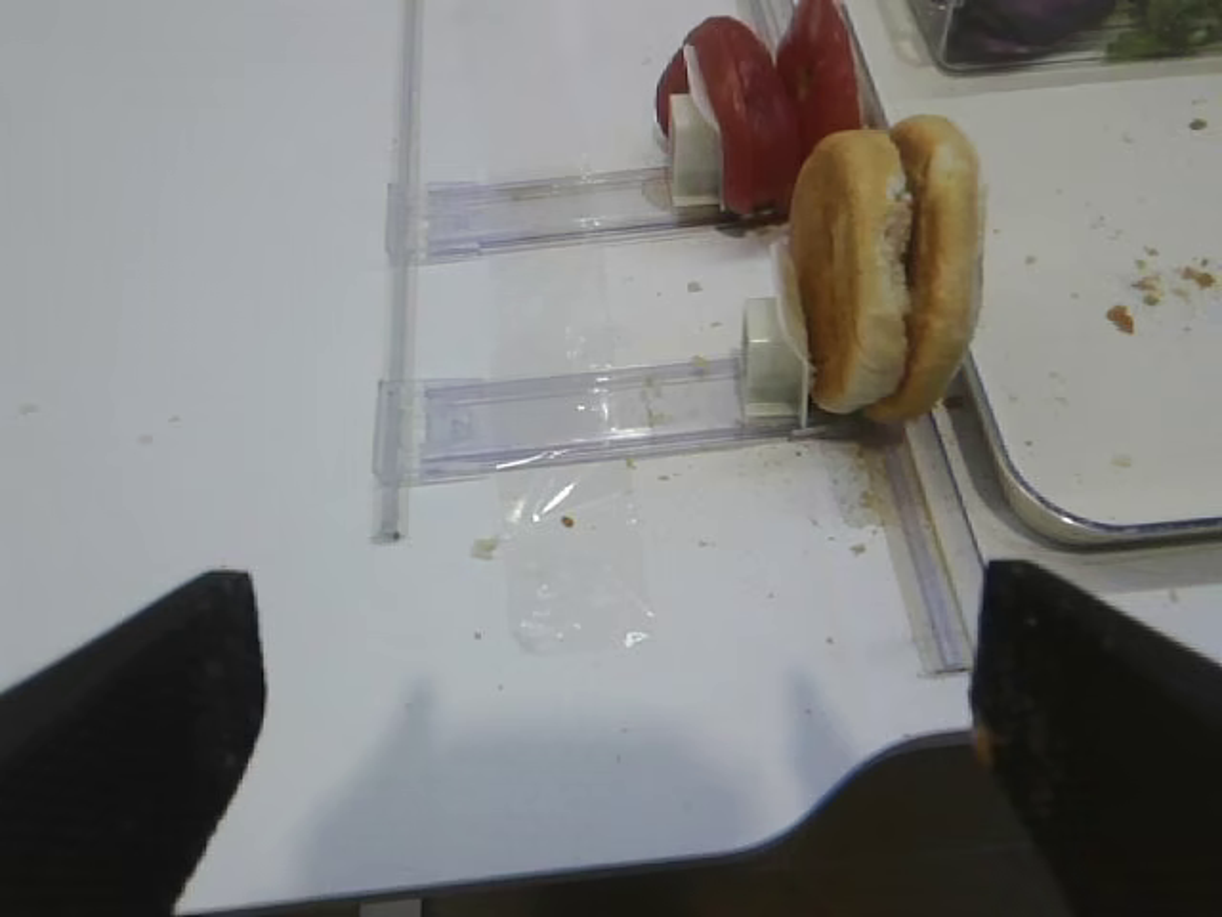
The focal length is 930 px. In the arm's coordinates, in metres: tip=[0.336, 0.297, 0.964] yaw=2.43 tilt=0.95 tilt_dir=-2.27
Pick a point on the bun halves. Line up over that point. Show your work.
Bun halves: at (884, 266)
Where the gripper would land: (625, 840)
Error right in the image ≈ 0.073 m
Error up in the image ≈ 0.129 m
Image right, in the arm's axes = (cos(yaw), sin(yaw)) = (cos(2.43), sin(2.43)) = (-0.757, 0.653)
Image up, in the arm's axes = (-sin(yaw), cos(yaw)) = (-0.653, -0.757)
Move = error right · image right + error up · image up = 0.073 · (-0.757, 0.653) + 0.129 · (-0.653, -0.757) = (-0.139, -0.050) m
Goal = tip + move = (0.336, 0.297) + (-0.139, -0.050) = (0.197, 0.247) m
Distance to move = √((-0.139)² + (-0.050)²) = 0.148 m
Lined up before moving (within 0.02 m)? 0.148 ≥ 0.02, so no
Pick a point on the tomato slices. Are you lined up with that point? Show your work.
Tomato slices: at (755, 107)
Where the gripper would land: (625, 840)
Error right in the image ≈ 0.051 m
Error up in the image ≈ 0.230 m
Image right, in the arm's axes = (cos(yaw), sin(yaw)) = (cos(2.43), sin(2.43)) = (-0.757, 0.653)
Image up, in the arm's axes = (-sin(yaw), cos(yaw)) = (-0.653, -0.757)
Move = error right · image right + error up · image up = 0.051 · (-0.757, 0.653) + 0.230 · (-0.653, -0.757) = (-0.189, -0.141) m
Goal = tip + move = (0.336, 0.297) + (-0.189, -0.141) = (0.147, 0.156) m
Distance to move = √((-0.189)² + (-0.141)²) = 0.236 m
Lined up (within 0.02 m)? 0.236 ≥ 0.02, so no
